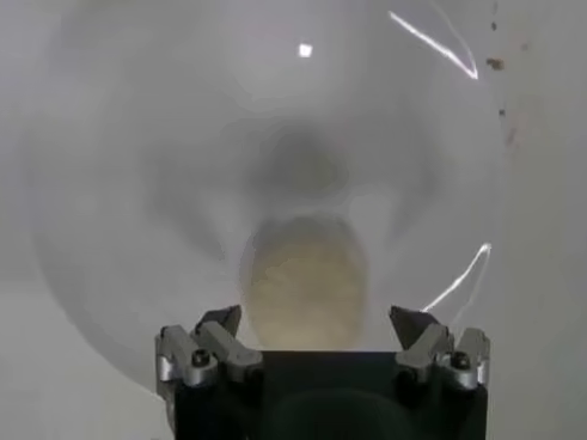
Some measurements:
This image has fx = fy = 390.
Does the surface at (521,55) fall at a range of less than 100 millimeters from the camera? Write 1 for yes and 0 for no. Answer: 0
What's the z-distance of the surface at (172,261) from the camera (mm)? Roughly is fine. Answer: 265 millimeters
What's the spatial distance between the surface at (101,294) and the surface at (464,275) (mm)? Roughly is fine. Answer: 260 millimeters
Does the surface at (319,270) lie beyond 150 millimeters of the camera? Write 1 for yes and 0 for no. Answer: 1
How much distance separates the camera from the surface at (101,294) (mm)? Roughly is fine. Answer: 258 millimeters
